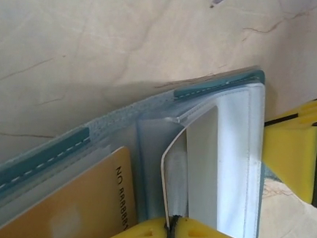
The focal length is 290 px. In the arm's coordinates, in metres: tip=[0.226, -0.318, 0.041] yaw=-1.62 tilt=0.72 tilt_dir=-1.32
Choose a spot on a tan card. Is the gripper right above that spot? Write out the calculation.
Tan card: at (49, 235)
Spot straight below the gripper: (148, 217)
Error right in the picture ≈ -0.036 m
Error up in the picture ≈ 0.011 m, after correcting for the viewing angle (in raw pixels, the point is below the landing spot)
Picture right, in the arm's axes = (cos(yaw), sin(yaw)) = (cos(-1.62), sin(-1.62)) = (-0.049, -0.999)
Picture up, in the arm's axes = (-sin(yaw), cos(yaw)) = (0.999, -0.049)
Move = error right × picture right + error up × picture up = -0.036 × (-0.049, -0.999) + 0.011 × (0.999, -0.049) = (0.013, 0.035) m
Goal = tip + move = (0.226, -0.318) + (0.013, 0.035) = (0.239, -0.283) m
Distance to move = √(0.013² + 0.035²) = 0.037 m
Lined up (within 0.02 m)? 0.037 ≥ 0.02, so no
